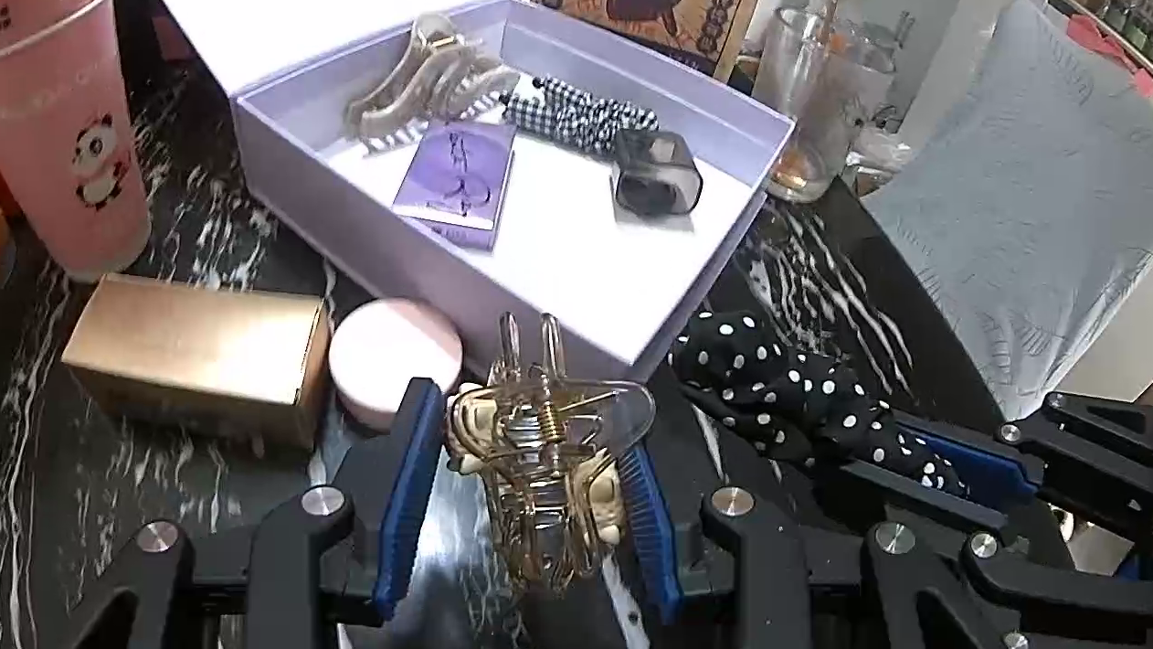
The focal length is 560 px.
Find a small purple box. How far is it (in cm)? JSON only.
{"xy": [456, 185], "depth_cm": 27.7}
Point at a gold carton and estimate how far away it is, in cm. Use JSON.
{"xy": [200, 358], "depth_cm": 16.6}
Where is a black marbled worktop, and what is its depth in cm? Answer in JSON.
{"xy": [146, 475], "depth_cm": 16.6}
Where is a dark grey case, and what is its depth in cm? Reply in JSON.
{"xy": [657, 180], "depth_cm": 28.4}
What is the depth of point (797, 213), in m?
0.336
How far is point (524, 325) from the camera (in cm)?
18.5
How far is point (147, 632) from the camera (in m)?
0.046
